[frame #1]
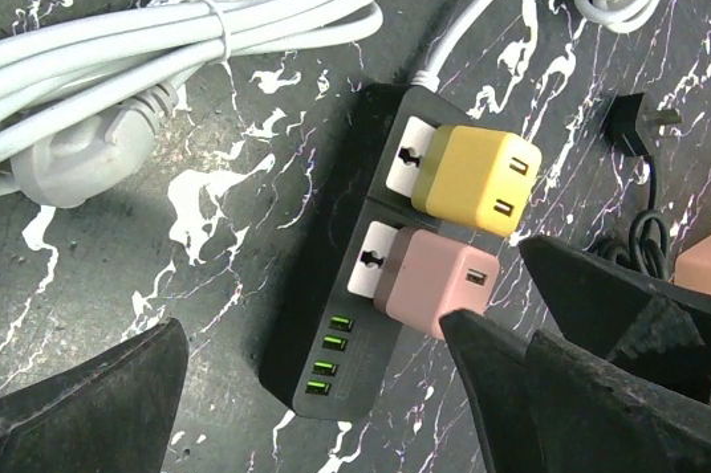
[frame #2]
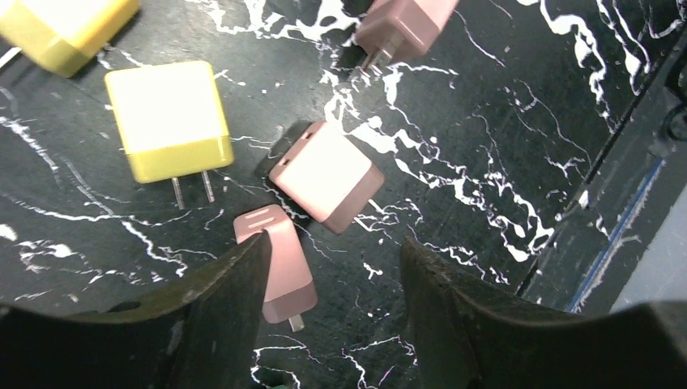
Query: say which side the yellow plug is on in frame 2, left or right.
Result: left
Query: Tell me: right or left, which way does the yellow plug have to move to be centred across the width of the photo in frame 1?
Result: left
